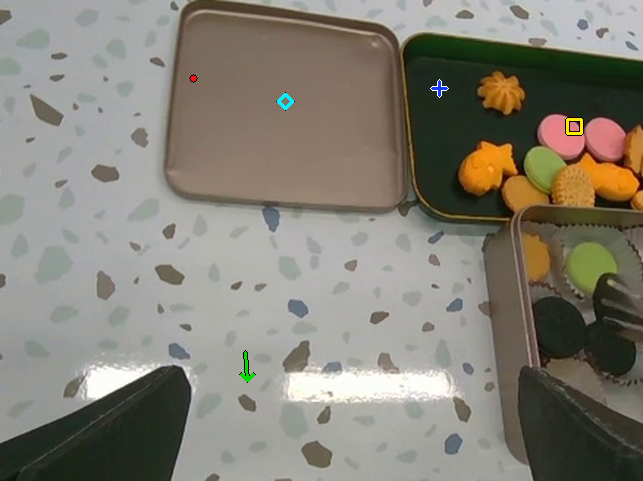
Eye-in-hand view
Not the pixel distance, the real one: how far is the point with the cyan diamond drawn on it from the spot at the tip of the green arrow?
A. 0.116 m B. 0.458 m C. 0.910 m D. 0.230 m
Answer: D.
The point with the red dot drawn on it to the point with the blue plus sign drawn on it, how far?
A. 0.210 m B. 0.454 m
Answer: A.
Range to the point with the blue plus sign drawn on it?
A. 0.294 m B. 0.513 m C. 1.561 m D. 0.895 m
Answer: B.
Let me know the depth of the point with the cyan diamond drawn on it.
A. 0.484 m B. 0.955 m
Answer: A.
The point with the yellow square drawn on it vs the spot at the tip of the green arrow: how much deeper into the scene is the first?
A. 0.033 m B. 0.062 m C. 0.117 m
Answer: C.
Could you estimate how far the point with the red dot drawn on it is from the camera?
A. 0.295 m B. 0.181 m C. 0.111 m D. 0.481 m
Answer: D.
